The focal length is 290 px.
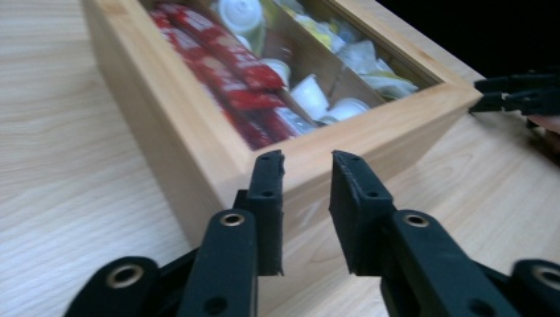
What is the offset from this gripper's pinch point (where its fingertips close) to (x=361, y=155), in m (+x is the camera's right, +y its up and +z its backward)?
(0.030, 0.009, -0.028)

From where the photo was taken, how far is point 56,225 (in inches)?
6.63

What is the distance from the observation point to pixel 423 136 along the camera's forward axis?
8.04 inches

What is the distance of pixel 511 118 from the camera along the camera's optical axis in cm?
41.6

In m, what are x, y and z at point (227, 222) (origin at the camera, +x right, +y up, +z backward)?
(-0.013, -0.016, -0.070)

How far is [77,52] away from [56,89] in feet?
0.181

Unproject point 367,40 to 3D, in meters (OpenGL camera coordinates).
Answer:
(0.082, 0.111, -0.266)

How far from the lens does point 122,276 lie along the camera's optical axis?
0.056 meters

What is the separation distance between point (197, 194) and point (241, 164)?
22 mm

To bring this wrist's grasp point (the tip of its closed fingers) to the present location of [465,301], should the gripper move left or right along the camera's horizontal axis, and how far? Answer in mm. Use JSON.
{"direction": "right", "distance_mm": 21}

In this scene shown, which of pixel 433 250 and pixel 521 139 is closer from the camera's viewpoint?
pixel 433 250

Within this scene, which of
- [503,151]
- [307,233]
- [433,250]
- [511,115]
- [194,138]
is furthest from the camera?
[511,115]

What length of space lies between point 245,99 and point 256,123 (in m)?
0.017

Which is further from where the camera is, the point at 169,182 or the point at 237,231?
the point at 169,182

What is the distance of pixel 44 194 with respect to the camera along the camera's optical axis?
0.177 metres

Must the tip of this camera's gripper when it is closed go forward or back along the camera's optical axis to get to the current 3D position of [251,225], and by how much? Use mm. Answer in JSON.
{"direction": "back", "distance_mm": 47}

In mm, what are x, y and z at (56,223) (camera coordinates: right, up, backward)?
(-133, -39, -169)

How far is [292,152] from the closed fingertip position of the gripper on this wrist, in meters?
0.023

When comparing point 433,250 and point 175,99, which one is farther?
point 175,99

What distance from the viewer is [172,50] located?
0.160m

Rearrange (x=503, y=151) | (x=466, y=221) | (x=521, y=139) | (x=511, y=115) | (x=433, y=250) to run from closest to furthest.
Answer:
1. (x=433, y=250)
2. (x=466, y=221)
3. (x=503, y=151)
4. (x=521, y=139)
5. (x=511, y=115)

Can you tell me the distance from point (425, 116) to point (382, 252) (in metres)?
0.135

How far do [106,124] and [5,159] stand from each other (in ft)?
0.205

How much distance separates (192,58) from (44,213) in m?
0.130

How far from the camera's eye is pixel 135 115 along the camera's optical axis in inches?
7.51

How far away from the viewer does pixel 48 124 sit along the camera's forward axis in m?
0.208

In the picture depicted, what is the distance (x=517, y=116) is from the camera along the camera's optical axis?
42.5 cm
